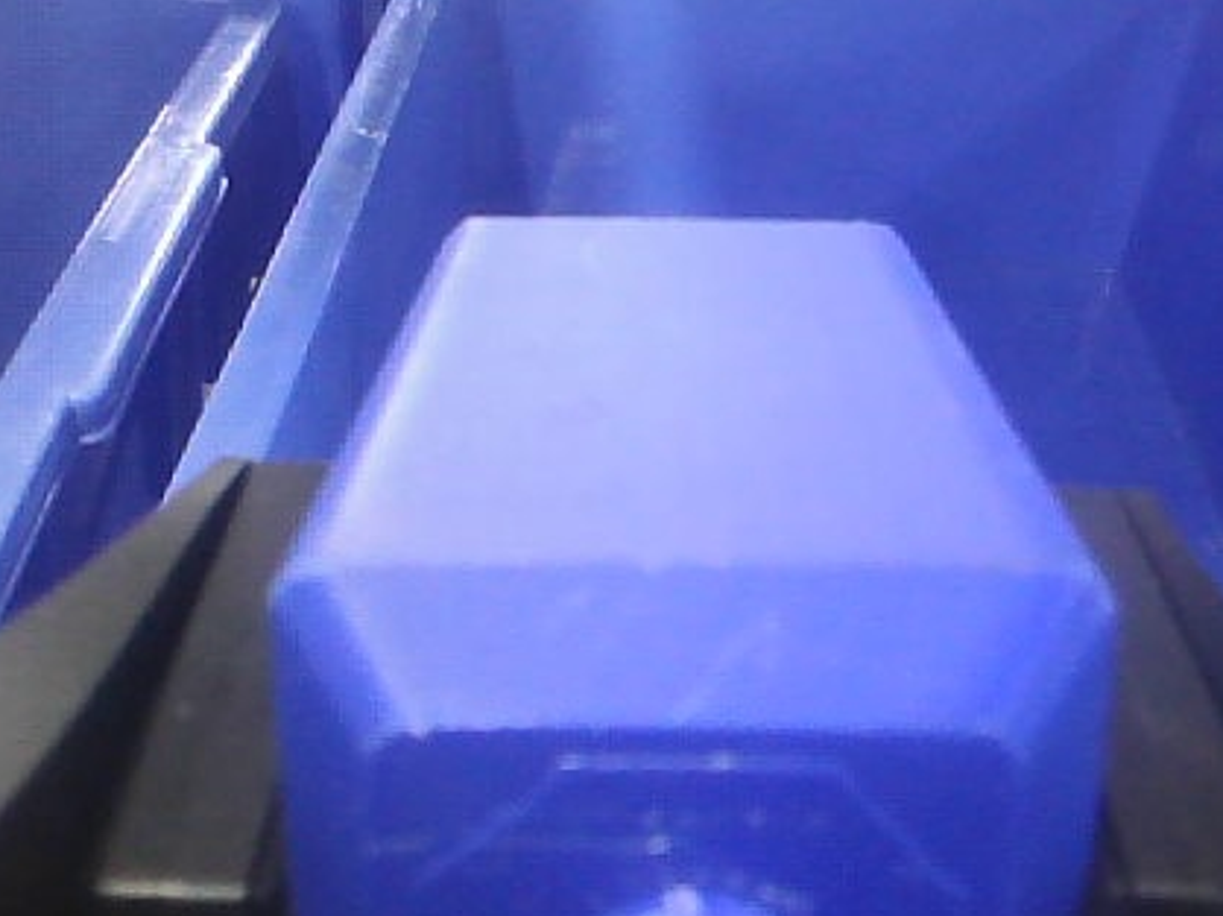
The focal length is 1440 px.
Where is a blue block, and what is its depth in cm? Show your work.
Position in the image: (694, 610)
Endpoints: (276, 623), (1110, 623)
Size in the image = 1110 - 276 = 834 px
Actual size ≈ 4.1 cm
Depth = focal length * actual size / size in the image = 1440 * 4.1 / 834 = 7.1 cm
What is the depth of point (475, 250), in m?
0.115
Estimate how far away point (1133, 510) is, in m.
0.109
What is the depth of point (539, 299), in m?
0.108
